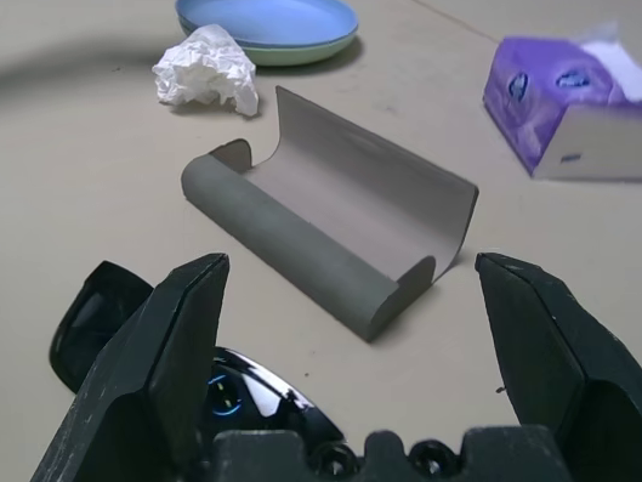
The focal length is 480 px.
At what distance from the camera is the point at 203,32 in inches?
14.91

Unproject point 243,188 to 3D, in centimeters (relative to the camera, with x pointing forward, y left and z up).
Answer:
(27.1, 4.4, 3.0)

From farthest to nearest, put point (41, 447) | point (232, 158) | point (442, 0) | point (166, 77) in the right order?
point (442, 0) → point (166, 77) → point (232, 158) → point (41, 447)

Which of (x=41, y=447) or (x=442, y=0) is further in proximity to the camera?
(x=442, y=0)

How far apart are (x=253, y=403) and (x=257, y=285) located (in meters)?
0.067

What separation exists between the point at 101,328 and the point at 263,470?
17.9 cm

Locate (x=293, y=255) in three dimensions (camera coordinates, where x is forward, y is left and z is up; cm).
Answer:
(24.0, 1.4, -0.7)

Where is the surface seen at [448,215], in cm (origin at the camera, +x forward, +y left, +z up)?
(26.9, -7.0, 1.4)

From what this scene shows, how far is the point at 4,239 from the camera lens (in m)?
0.252

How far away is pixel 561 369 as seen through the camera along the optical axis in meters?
0.085

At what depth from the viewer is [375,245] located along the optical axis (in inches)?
10.98

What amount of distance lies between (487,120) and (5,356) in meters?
0.383

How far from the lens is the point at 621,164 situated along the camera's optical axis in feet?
1.140

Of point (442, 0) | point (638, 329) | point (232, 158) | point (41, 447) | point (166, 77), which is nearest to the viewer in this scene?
point (41, 447)

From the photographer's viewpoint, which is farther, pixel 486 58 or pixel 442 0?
pixel 442 0

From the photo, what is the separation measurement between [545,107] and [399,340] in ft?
0.680

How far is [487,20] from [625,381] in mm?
662

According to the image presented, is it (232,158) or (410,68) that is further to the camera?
(410,68)

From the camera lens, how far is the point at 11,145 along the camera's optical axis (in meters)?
0.320

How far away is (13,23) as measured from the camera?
0.481 m

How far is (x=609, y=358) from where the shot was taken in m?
0.081

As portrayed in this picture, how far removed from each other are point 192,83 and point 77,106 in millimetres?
94

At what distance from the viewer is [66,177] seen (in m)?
0.298
